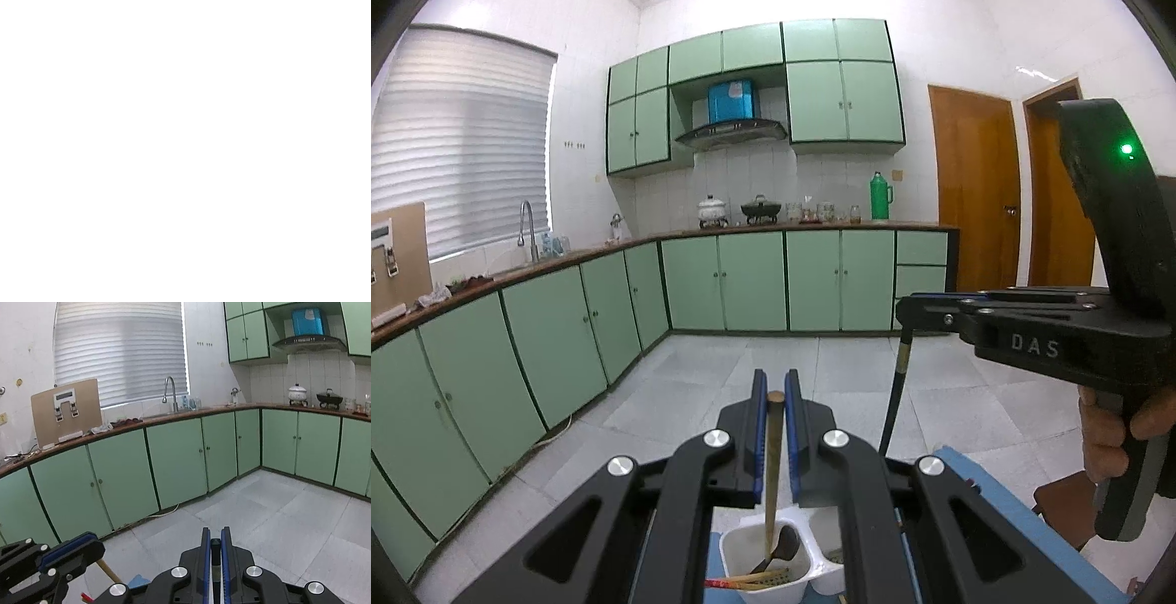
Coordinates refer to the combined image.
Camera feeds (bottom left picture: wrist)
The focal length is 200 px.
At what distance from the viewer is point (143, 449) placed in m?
1.452

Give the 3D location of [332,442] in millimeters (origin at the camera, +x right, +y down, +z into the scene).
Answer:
(1357, -152, 1493)

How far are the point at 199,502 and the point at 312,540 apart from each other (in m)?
1.035

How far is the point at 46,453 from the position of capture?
1063mm

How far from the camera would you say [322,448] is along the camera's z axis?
1.605 metres

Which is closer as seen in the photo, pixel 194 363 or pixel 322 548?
pixel 322 548

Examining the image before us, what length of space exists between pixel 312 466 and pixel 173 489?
141.6 centimetres

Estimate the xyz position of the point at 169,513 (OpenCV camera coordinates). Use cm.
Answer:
(-14.8, 51.1, 165.9)

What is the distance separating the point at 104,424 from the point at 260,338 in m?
1.925

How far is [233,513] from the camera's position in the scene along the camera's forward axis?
4.970 ft

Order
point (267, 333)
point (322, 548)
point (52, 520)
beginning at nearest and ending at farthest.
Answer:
point (322, 548) → point (52, 520) → point (267, 333)

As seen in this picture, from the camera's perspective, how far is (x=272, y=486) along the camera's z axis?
1.859 m

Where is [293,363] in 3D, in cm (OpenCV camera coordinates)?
(131.9, -121.0, 212.0)

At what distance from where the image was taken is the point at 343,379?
1.615m

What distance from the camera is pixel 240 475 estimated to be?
7.300 ft

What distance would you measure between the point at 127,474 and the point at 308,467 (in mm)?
1732

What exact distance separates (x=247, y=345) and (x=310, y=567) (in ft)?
7.877

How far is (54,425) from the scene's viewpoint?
1.235 metres

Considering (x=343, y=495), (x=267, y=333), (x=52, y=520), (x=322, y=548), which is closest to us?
(x=322, y=548)

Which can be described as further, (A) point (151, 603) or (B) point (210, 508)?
(B) point (210, 508)

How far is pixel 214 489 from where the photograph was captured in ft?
6.184

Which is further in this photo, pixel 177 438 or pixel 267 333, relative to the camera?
pixel 267 333

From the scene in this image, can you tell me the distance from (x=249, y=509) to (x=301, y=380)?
1763 millimetres
